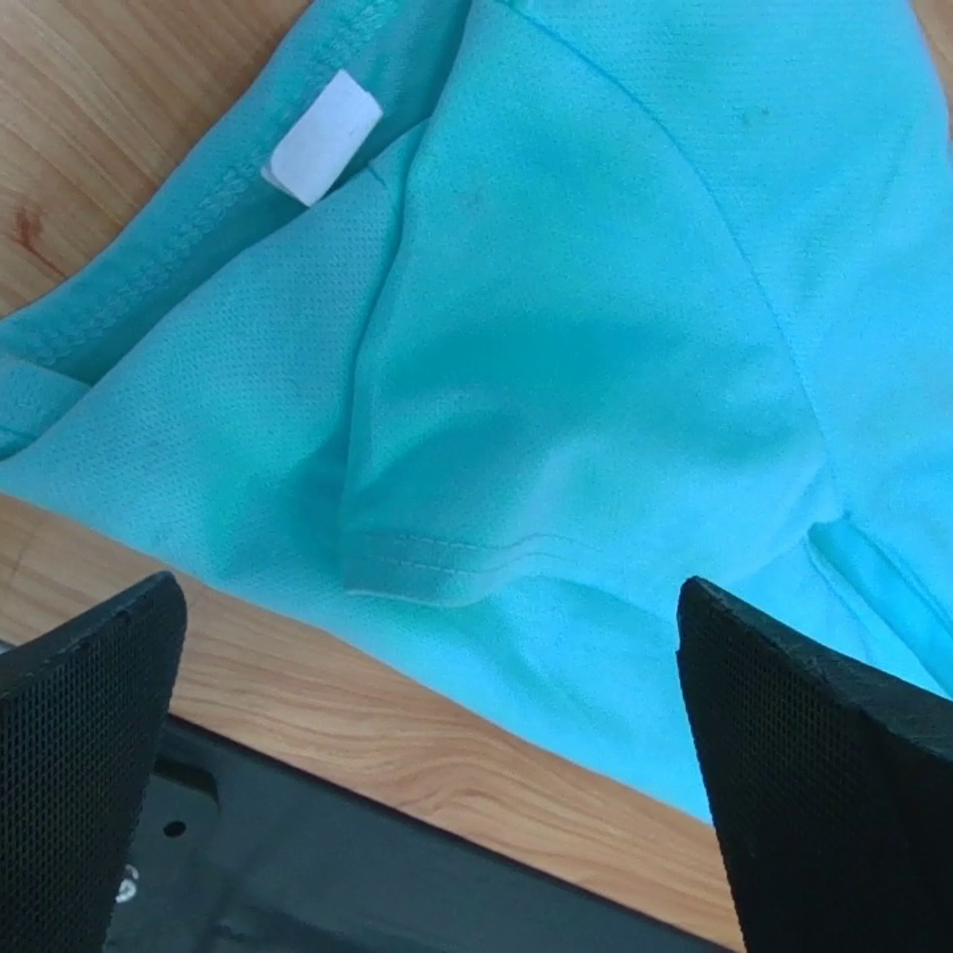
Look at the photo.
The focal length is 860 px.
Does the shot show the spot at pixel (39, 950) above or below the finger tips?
In the shot, the spot at pixel (39, 950) is below the finger tips.

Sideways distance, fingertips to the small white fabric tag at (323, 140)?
Around 0.9 in to the left.

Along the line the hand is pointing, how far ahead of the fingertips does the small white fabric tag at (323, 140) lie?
It's 3.7 in.

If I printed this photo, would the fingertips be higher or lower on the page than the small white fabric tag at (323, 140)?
The fingertips are lower in the photo.

